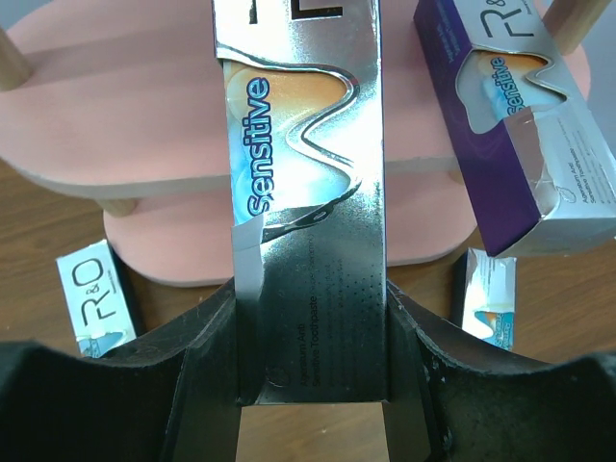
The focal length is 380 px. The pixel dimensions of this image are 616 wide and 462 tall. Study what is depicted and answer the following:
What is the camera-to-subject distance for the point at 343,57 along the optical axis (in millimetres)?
110

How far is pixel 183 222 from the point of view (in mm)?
374

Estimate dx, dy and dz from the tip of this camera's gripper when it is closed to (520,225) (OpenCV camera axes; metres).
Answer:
(0.090, -0.023, 0.014)

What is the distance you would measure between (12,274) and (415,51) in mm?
423

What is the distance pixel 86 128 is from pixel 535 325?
412mm

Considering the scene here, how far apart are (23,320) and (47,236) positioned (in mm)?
88

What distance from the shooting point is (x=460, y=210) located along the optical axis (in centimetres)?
39.3

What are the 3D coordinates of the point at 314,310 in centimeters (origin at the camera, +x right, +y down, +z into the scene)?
(0.0, 2.2, 11.1)

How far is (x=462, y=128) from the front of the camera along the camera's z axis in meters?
0.206

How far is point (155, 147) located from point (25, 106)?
8.5 cm

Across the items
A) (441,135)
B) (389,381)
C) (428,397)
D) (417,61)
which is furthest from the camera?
(417,61)

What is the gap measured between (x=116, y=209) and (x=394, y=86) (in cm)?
28.0

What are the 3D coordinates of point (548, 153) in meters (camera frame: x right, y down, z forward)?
(0.102, -0.037, 0.164)

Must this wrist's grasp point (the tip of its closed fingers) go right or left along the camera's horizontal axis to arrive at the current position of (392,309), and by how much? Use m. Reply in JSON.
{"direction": "right", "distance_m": 0.023}

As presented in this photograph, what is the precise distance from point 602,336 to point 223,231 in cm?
38.7

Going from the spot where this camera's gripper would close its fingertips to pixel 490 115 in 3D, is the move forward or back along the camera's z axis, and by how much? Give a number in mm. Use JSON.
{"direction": "forward", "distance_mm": 35}

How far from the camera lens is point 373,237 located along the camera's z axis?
11.1cm

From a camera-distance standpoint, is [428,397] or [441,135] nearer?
[428,397]

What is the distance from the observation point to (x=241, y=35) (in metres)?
0.111

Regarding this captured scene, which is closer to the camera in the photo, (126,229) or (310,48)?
(310,48)

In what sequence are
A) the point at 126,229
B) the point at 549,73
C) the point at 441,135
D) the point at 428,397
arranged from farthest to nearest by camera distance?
the point at 126,229
the point at 441,135
the point at 549,73
the point at 428,397

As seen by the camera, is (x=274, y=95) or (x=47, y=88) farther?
(x=47, y=88)

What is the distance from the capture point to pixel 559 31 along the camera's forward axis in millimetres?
244

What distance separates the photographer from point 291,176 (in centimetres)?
11.1

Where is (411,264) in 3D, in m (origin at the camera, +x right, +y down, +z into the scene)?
(0.096, 0.027, 0.380)

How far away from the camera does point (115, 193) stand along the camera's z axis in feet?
0.681

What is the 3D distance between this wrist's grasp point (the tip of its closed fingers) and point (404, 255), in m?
0.236
